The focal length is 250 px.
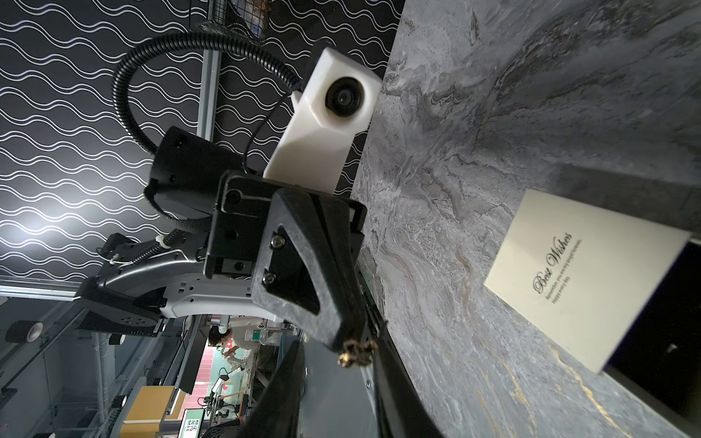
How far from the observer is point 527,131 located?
0.737 feet

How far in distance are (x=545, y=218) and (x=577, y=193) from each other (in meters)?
0.04

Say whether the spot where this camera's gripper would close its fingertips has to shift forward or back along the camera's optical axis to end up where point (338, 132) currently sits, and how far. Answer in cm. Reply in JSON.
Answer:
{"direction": "forward", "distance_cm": 5.4}

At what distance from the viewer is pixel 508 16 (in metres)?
0.27

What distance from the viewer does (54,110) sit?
0.52m

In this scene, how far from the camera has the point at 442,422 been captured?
26.1cm

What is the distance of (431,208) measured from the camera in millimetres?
339

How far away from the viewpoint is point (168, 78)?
1.801ft

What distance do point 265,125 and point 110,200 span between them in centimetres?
41.9

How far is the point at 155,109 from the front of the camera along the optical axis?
0.56 m

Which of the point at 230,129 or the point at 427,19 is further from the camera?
the point at 230,129

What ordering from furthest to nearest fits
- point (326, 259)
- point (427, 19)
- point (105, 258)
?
point (427, 19) > point (105, 258) > point (326, 259)

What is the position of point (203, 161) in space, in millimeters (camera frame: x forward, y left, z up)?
(202, 112, 41)

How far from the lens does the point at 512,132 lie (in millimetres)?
240

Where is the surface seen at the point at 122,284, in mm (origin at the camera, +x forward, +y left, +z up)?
(323, 286, -87)

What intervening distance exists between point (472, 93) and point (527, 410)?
0.30 m

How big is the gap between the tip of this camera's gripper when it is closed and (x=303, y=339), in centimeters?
89.0

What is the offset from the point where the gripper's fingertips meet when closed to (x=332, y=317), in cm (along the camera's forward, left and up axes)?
(0.2, 0.4, 1.2)

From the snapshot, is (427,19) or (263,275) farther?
(427,19)

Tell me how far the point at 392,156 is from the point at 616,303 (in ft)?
1.26

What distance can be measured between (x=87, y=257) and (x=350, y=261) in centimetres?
85.0

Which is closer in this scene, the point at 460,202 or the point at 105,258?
the point at 460,202

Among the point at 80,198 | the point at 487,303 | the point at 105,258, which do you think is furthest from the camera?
the point at 80,198

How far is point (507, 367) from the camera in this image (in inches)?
8.15

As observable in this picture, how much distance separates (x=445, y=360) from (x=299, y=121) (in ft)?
0.91

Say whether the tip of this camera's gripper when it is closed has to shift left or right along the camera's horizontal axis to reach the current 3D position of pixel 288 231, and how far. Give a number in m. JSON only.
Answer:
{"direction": "left", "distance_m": 0.028}

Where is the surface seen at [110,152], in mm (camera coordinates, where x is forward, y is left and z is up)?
(572, 535, 134)
